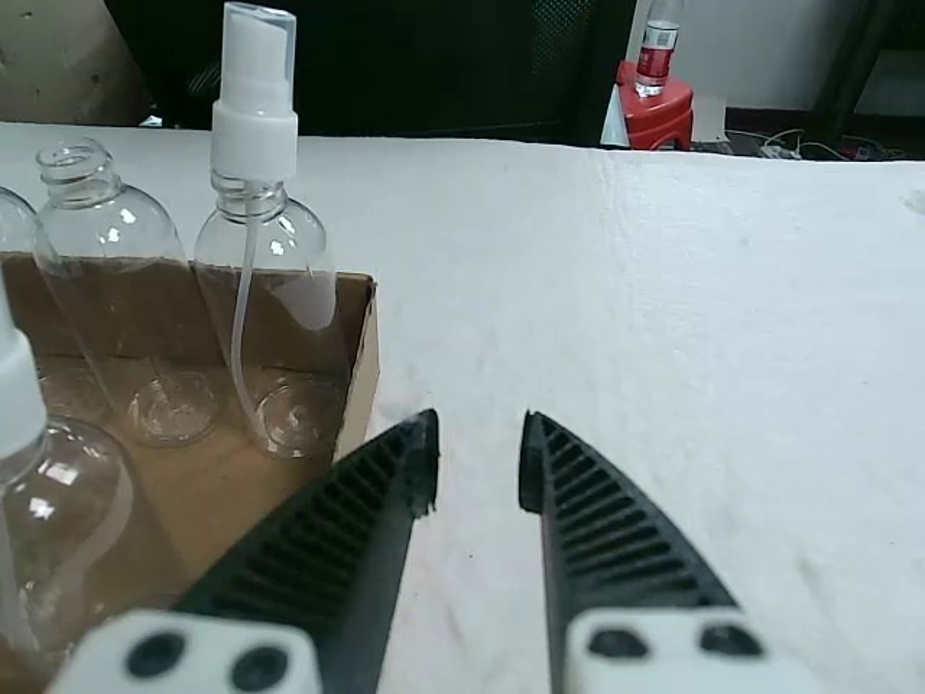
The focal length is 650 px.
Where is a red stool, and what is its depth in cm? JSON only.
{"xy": [659, 112], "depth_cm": 159.5}
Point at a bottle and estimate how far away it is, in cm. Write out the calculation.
Location: (270, 307)
Opposite edges: (197, 244), (322, 224)
Size in pixels = √((322 - 197)² + (244 - 224)²) = 127 px
Actual size ≈ 4.4 cm
Distance from the camera = focal length · actual size / size in pixels = 650 · 4.4 / 127 = 22.5 cm
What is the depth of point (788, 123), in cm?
200.3
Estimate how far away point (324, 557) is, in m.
0.10
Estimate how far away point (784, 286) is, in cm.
42.4
